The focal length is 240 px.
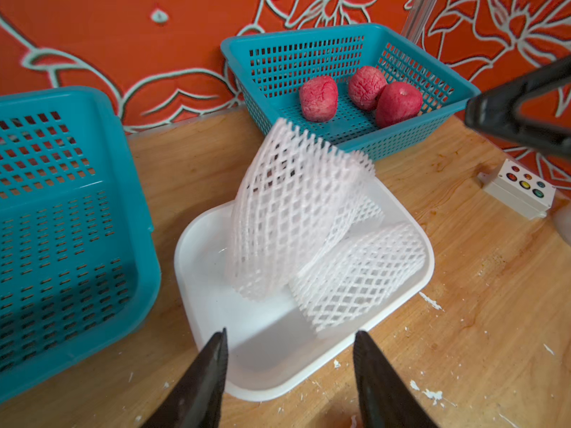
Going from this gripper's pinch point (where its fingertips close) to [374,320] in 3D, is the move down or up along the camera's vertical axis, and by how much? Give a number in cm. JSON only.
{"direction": "down", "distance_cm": 3.7}

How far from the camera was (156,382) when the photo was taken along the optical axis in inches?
8.75

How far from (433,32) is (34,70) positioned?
0.765 m

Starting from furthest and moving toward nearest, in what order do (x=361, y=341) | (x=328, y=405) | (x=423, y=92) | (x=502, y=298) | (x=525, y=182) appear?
(x=423, y=92) → (x=525, y=182) → (x=502, y=298) → (x=328, y=405) → (x=361, y=341)

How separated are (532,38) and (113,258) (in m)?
0.773

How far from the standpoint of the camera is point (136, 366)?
0.227 metres

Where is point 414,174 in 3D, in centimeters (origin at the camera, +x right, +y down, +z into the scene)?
(22.1, -6.3, 40.2)

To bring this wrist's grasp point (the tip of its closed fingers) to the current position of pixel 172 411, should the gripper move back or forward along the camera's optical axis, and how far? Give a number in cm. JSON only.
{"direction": "back", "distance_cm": 3.4}

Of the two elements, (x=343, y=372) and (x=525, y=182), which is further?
(x=525, y=182)

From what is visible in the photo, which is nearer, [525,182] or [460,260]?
[460,260]

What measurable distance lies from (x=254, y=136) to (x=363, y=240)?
0.263 m

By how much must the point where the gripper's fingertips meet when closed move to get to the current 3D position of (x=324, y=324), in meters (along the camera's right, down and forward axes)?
(0.032, 0.043, 0.117)

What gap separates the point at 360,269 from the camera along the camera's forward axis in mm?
220

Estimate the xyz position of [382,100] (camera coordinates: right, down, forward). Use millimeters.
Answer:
(176, -193, 424)

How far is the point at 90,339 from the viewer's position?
0.145m

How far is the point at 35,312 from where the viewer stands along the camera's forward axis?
23.7cm

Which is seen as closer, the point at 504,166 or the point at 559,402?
the point at 559,402

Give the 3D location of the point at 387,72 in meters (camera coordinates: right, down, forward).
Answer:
(0.218, -0.283, 0.499)

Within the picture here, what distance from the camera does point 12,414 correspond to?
0.203m

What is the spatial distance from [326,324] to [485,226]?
0.314m

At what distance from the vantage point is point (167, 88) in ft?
1.270

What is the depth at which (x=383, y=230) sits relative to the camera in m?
0.241

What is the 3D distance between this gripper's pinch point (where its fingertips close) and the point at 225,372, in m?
0.028

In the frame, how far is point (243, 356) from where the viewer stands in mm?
235

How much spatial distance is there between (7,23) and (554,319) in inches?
27.67

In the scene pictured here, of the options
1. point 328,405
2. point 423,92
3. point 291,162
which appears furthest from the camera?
point 423,92

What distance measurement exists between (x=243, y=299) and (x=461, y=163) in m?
0.445
